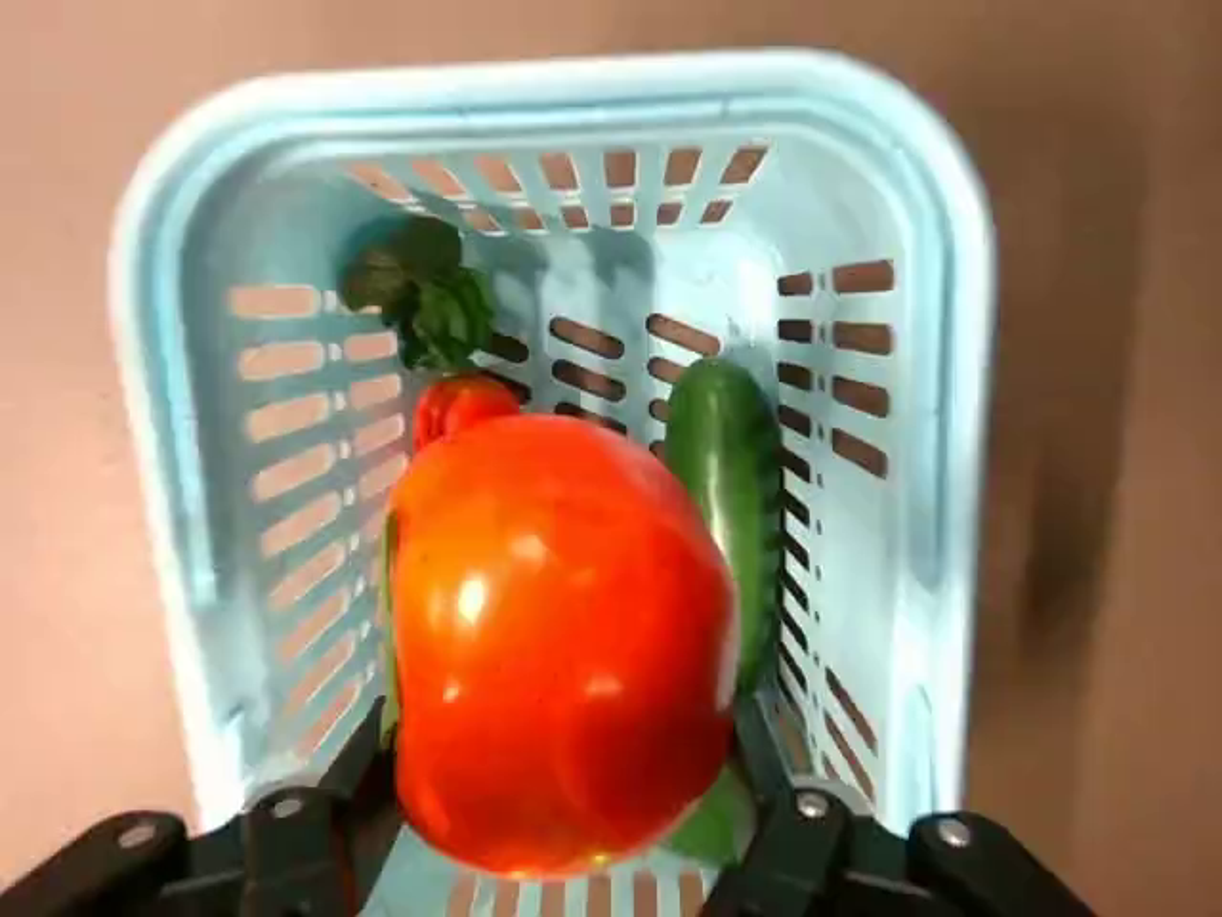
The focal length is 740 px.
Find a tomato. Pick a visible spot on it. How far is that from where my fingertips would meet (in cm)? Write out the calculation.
Where the fingertips would meet: pixel (572, 720), depth ≈ 15.6 cm
Tomato: pixel (566, 619), depth ≈ 11.8 cm
Ahead = object depth - fingertip depth = 11.8 - 15.6 = -3.8 cm
Right of the fingertips ≈ 0.1 cm
Down from the fingertips ≈ -2.9 cm
Distance = √(ahead² + right² + down²) = √((-3.8)² + 0.1² + (-2.9)²) = 4.8 cm
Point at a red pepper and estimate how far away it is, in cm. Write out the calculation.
Location: (455, 402)
Edge pixels: (412, 421), (503, 386)
Size in the image = √((503 - 412)² + (421 - 386)²) = 97 px
Real size ≈ 3.8 cm
Distance = focal length · real size / size in the image = 740 · 3.8 / 97 = 29.0 cm
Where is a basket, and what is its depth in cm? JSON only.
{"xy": [766, 205], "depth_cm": 24.5}
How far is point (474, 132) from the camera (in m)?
0.166
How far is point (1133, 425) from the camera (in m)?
0.321
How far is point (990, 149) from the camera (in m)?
0.298
